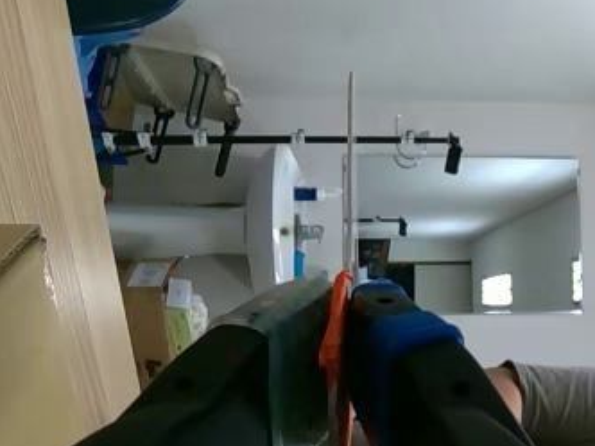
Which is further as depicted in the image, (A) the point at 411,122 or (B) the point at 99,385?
(A) the point at 411,122

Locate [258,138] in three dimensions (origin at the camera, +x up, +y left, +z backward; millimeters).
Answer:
(209, 91, -1828)

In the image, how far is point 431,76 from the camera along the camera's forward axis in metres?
2.31

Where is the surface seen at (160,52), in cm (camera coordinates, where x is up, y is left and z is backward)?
(46.5, 36.8, -205.5)

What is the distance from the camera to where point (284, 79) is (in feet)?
7.89

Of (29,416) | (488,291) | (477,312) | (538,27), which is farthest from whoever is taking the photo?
(488,291)

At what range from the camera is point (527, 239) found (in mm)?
2767

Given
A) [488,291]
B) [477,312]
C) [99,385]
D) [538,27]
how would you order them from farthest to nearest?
[488,291] → [477,312] → [538,27] → [99,385]

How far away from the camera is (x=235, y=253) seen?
2411 mm

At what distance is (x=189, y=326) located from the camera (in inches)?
85.85

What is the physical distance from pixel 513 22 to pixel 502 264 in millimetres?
1278

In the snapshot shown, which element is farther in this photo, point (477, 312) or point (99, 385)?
point (477, 312)

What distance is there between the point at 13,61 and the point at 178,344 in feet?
6.13

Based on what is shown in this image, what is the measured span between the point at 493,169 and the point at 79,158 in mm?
2228

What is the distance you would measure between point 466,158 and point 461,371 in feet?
8.16

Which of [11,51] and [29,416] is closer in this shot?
[29,416]

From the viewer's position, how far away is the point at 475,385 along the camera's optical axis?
8.9 cm

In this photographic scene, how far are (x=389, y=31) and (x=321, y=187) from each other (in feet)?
2.42

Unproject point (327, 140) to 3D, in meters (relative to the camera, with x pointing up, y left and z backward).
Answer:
(0.210, -0.080, -1.838)

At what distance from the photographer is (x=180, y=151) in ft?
8.35

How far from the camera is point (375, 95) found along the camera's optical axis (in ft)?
8.24

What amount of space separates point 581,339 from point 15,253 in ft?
8.14

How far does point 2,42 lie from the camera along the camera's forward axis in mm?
396
